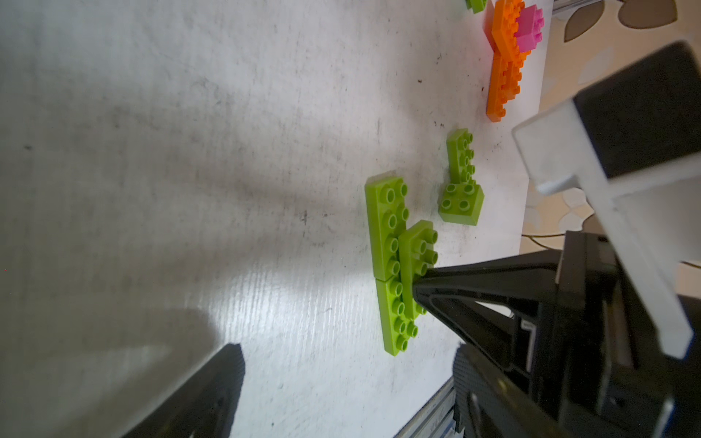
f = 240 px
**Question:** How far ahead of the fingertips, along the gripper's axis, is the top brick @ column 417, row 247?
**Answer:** approximately 7.8 cm

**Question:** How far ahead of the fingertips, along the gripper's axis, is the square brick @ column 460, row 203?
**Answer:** approximately 14.3 cm

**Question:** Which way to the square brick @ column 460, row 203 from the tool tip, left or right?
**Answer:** right

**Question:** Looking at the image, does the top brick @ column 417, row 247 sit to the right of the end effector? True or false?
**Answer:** true

